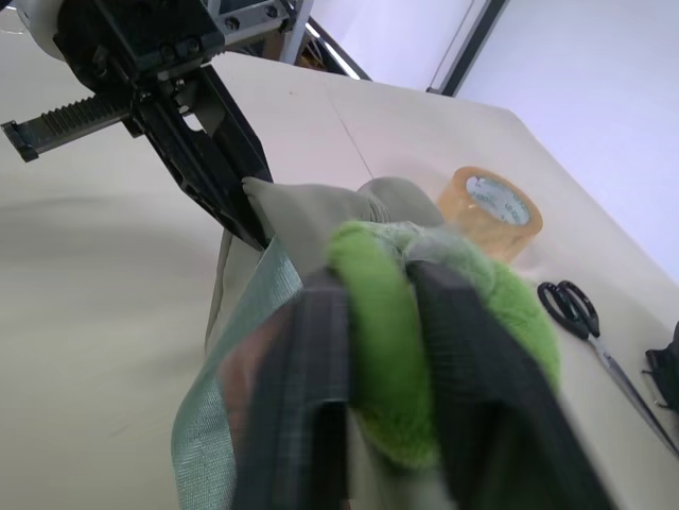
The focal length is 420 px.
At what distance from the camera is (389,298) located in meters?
0.08

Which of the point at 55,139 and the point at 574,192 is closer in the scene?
the point at 55,139

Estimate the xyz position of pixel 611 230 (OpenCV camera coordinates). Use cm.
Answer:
(40.5, -3.6, 60.5)

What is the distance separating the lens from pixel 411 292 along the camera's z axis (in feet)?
0.28

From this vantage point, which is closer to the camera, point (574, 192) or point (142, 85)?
point (142, 85)

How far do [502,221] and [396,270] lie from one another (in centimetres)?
36.5

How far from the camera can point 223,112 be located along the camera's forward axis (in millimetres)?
168

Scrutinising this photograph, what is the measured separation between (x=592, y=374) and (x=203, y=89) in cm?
38.9

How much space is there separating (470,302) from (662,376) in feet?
1.37

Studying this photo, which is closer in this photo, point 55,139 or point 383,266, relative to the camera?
point 383,266

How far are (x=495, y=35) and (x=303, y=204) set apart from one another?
0.98m

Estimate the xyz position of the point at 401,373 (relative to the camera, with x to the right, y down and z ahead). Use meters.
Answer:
(0.012, 0.022, 0.076)

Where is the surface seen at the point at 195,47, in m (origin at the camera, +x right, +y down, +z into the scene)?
(-0.050, -0.075, 0.151)

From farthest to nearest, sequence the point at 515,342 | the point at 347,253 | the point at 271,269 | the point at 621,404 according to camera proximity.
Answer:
the point at 621,404, the point at 271,269, the point at 347,253, the point at 515,342

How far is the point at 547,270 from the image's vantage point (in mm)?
458

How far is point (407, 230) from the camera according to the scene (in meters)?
0.11

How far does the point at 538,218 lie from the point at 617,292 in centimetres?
14.0

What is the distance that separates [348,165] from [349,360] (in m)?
0.42

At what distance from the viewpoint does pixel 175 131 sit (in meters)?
0.16

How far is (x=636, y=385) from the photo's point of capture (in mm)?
376

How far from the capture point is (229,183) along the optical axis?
0.551 ft

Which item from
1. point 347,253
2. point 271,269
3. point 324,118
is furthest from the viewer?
point 324,118

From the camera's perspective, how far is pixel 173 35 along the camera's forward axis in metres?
0.15
